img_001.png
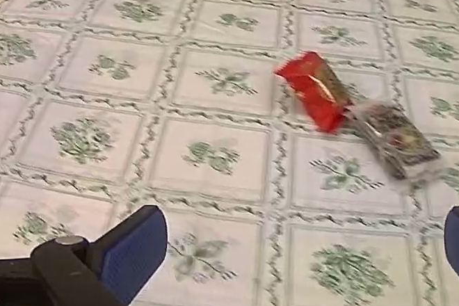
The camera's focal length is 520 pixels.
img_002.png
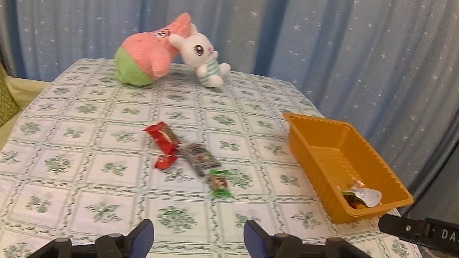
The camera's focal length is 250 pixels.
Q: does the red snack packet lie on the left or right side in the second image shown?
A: left
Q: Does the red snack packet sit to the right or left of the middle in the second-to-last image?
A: right
